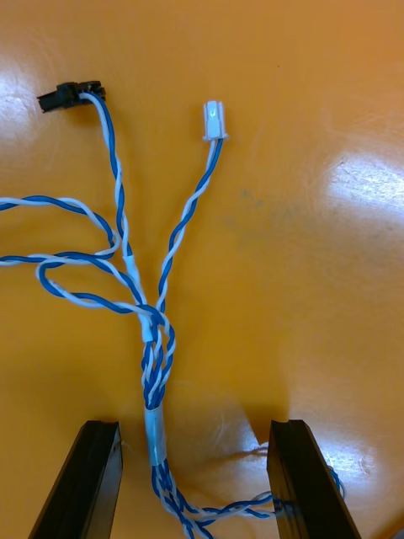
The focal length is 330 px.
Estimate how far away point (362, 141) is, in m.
0.085
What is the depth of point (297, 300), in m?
0.095
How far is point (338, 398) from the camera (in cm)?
10.5
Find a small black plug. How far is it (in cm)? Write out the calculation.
Location: (66, 94)
Endpoints: (39, 101), (102, 87)
Size in the image = √((102 − 39)² + (101 − 87)²) = 65 px
Physical size ≈ 1.4 cm
Depth = focal length × physical size ÷ size in the image = 330 × 1.4 ÷ 65 = 7.1 cm
